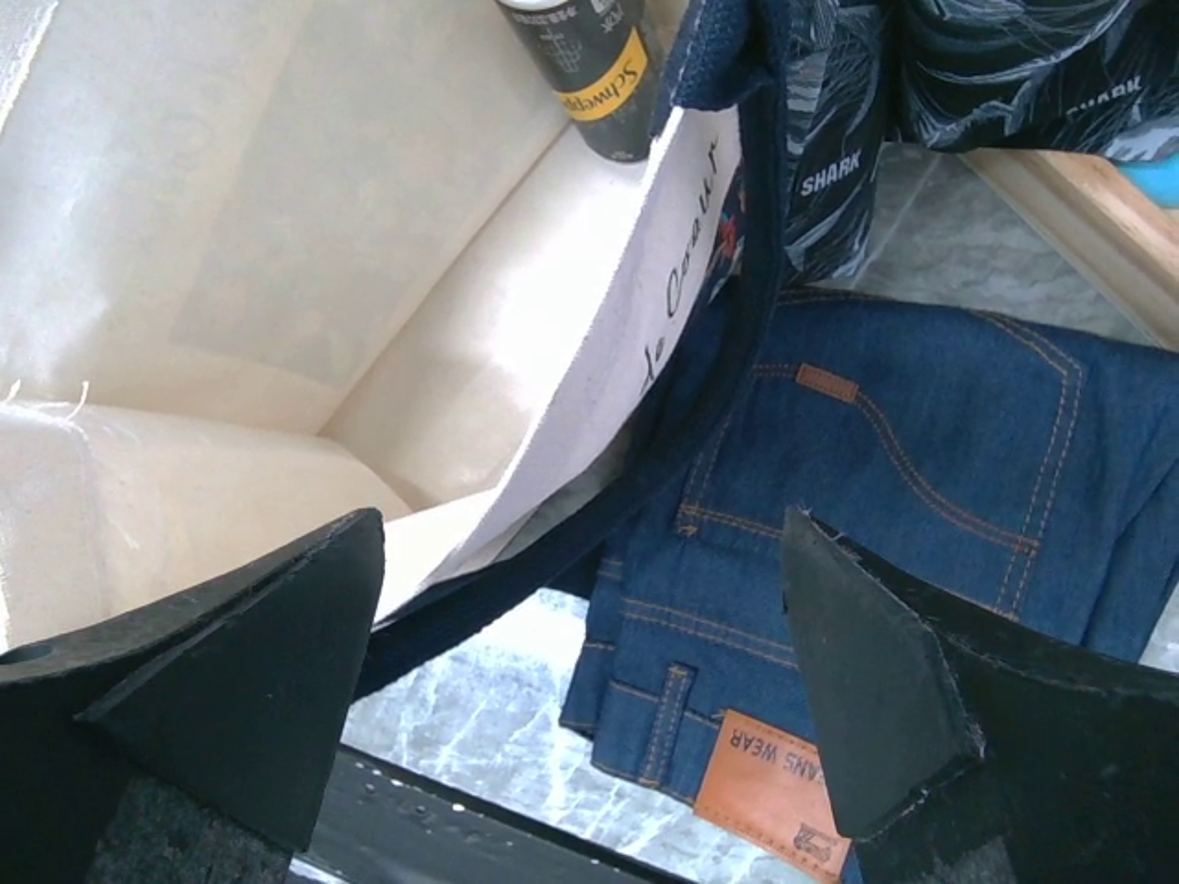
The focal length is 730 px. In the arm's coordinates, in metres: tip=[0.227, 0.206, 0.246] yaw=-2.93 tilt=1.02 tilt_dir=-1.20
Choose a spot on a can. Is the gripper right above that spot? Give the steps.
Can: pixel (595, 50)
Where the gripper would land: (707, 528)
Gap right in the image ≈ -0.033 m
Gap up in the image ≈ 0.199 m
Image right, in the arm's axes = (cos(yaw), sin(yaw)) = (cos(-2.93), sin(-2.93)) = (-0.978, -0.210)
Image up, in the arm's axes = (-sin(yaw), cos(yaw)) = (0.210, -0.978)
Move = gap right × image right + gap up × image up = -0.033 × (-0.978, -0.210) + 0.199 × (0.210, -0.978) = (0.074, -0.188) m
Target = tip + move = (0.227, 0.206) + (0.074, -0.188) = (0.301, 0.018) m
Distance to move = √(0.074² + (-0.188)²) = 0.202 m
Lined up (within 0.02 m)? 0.202 ≥ 0.02, so no
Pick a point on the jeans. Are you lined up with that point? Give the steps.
Jeans: pixel (997, 452)
Where the gripper would land: (707, 528)
Gap right in the image ≈ 0.129 m
Gap up in the image ≈ 0.034 m
Image right, in the arm's axes = (cos(yaw), sin(yaw)) = (cos(-2.93), sin(-2.93)) = (-0.978, -0.210)
Image up, in the arm's axes = (-sin(yaw), cos(yaw)) = (0.210, -0.978)
Move = gap right × image right + gap up × image up = 0.129 × (-0.978, -0.210) + 0.034 × (0.210, -0.978) = (-0.119, -0.060) m
Target = tip + move = (0.227, 0.206) + (-0.119, -0.060) = (0.108, 0.146) m
Distance to move = √((-0.119)² + (-0.060)²) = 0.133 m
Lined up (within 0.02 m)? 0.133 ≥ 0.02, so no
